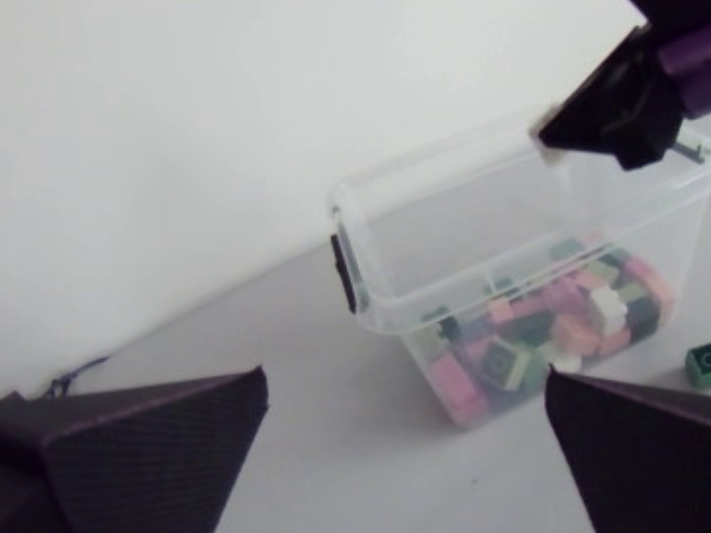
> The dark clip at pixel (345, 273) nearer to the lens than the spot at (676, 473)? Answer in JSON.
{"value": false}
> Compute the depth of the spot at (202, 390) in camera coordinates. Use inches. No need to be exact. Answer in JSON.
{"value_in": 3}
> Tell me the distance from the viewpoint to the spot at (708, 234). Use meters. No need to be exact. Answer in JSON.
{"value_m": 0.39}
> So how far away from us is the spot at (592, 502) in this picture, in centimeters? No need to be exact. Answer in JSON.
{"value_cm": 7}
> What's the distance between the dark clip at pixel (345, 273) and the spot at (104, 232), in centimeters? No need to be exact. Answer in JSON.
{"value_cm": 46}
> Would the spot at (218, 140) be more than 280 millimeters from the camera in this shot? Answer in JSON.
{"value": true}
